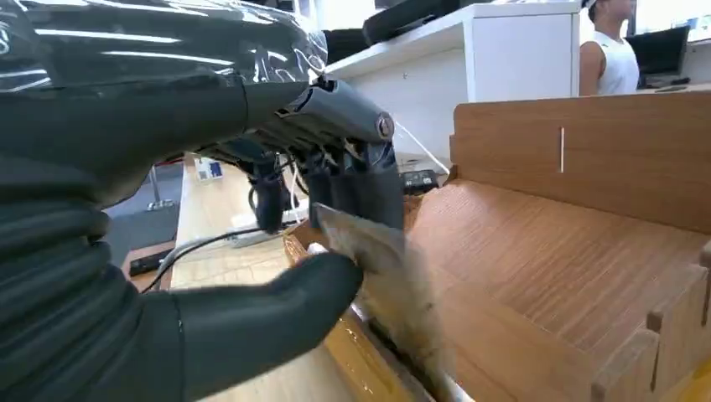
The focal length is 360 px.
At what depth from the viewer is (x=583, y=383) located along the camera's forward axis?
0.11 m

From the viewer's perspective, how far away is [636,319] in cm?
12.7

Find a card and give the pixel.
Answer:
[381,252]

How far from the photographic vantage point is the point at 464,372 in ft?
0.44

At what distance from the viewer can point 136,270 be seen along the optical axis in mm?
686
